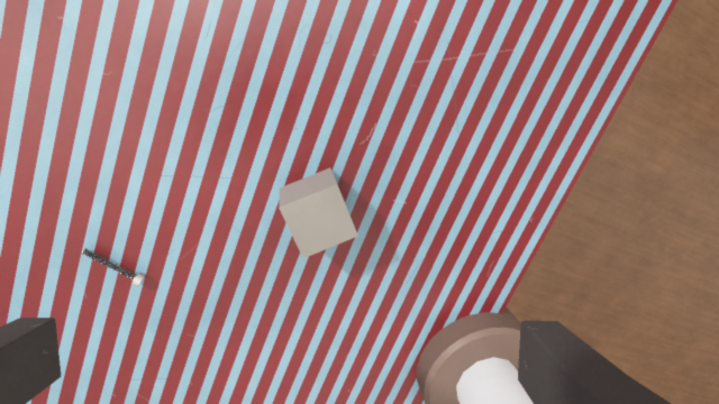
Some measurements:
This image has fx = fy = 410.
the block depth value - 21.0cm.
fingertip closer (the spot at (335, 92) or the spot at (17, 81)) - The spot at (335, 92).
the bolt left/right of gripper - Left.
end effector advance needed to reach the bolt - 12.9cm.
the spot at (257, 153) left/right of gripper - Left.
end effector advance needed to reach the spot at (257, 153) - 13.5cm.
